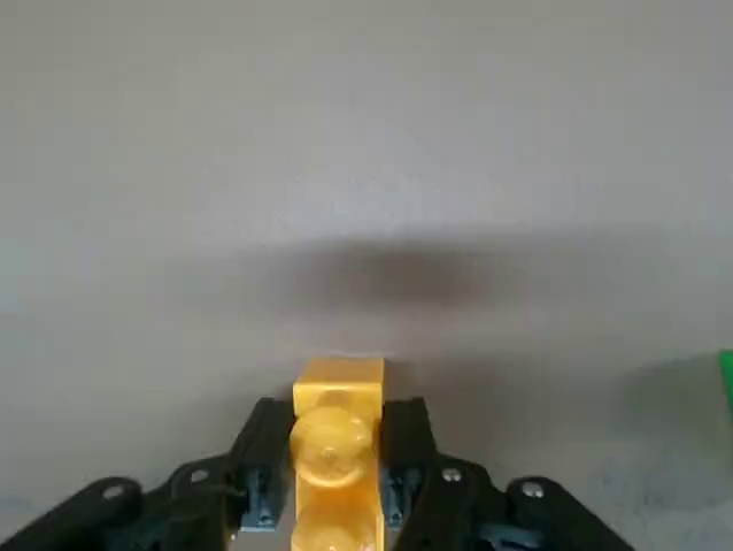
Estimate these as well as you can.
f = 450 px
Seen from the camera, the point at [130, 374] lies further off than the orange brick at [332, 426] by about 69 millimeters.
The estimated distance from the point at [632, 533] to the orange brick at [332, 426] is 148 millimeters.
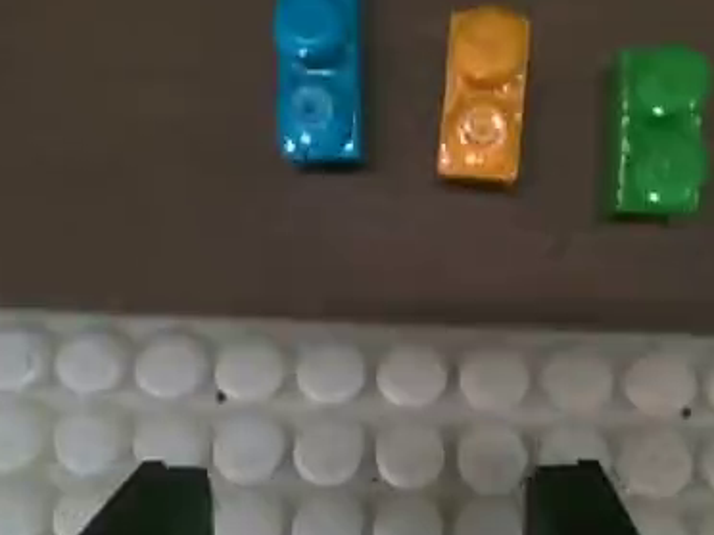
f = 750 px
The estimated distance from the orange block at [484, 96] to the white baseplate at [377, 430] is 134 millimeters.
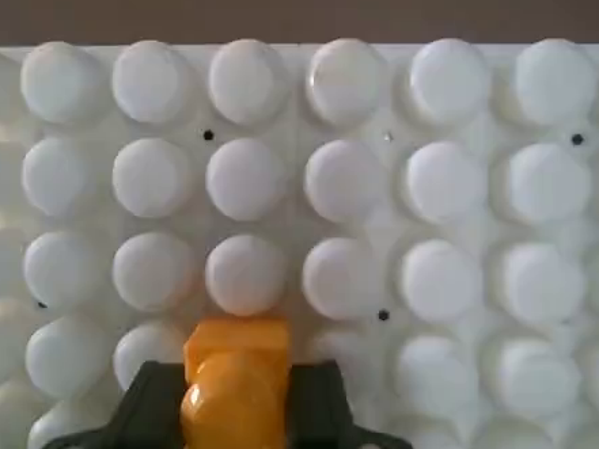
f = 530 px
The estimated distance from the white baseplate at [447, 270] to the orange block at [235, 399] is 84 millimeters.
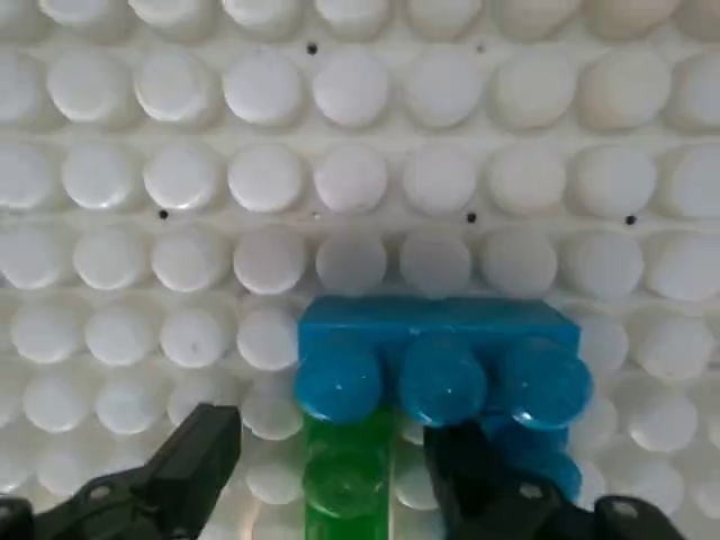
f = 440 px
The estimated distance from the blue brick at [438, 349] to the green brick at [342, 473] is 51 millimeters.
